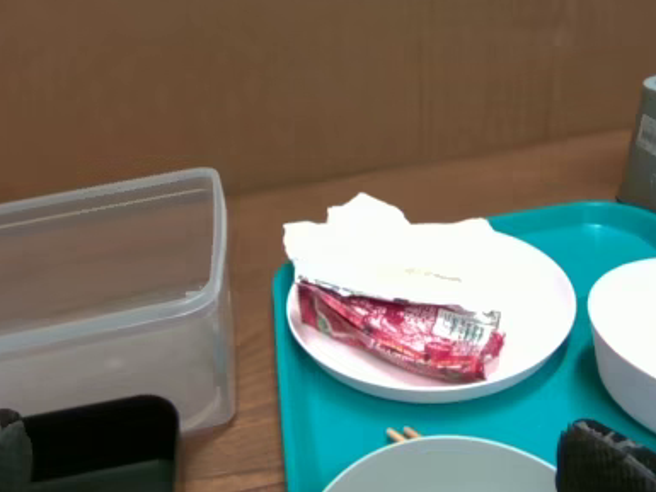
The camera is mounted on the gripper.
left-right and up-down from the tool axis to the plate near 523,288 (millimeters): 157 right, then 123 down
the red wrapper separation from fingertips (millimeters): 248
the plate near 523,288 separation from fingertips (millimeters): 327
